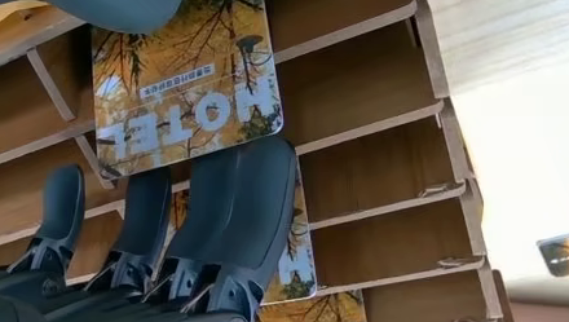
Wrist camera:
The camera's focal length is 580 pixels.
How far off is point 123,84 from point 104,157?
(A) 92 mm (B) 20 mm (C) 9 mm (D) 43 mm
B
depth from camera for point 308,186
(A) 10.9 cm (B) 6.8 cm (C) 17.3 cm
C
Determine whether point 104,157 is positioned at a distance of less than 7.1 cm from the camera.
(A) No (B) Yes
A
